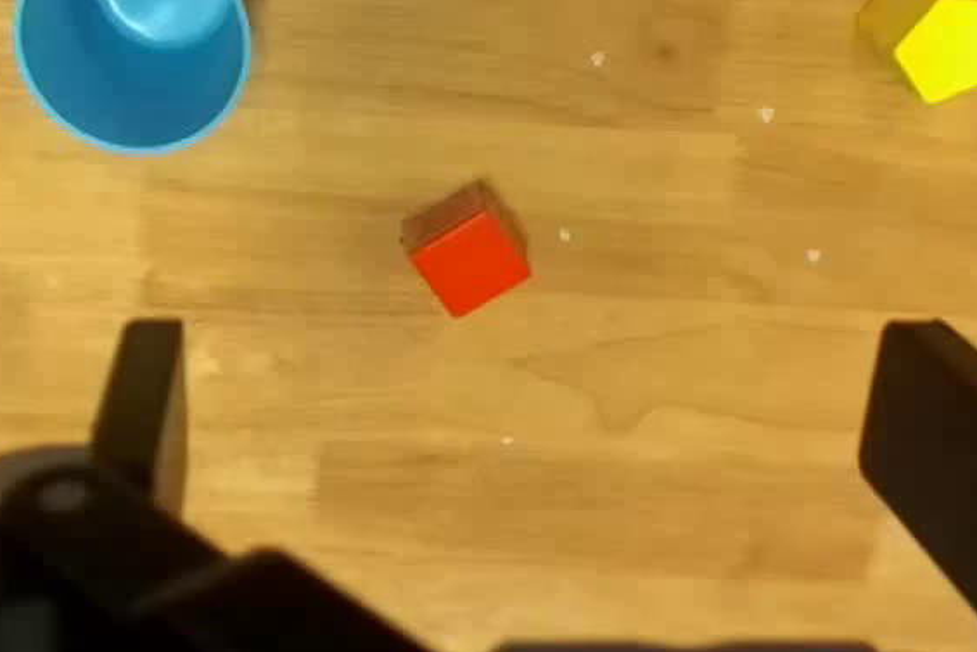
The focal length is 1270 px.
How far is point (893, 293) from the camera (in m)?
0.540
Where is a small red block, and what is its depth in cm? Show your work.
Pixel: (471, 260)
Edges: (438, 201), (497, 299)
Size in pixels = √((497 - 438)² + (299 - 201)²) = 114 px
True size ≈ 4.7 cm
Distance = focal length × true size / size in pixels = 1270 × 4.7 / 114 = 52.4 cm
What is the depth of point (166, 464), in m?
0.130
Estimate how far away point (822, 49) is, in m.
0.493
